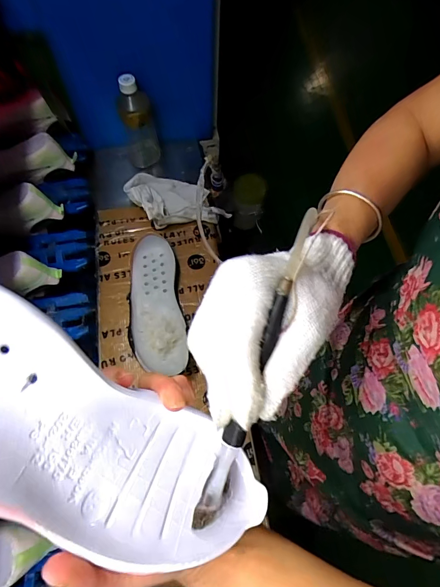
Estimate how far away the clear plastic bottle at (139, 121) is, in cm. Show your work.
Endpoints: (125, 73), (149, 168)
True size ≈ 19.0 cm
Size in pixels = √((149 - 125)² + (168 - 73)²) = 98 px
Focal length ≈ 340 px
Distance from the camera = focal length × true size / size in pixels = 340 × 19.0 / 98 = 65.9 cm
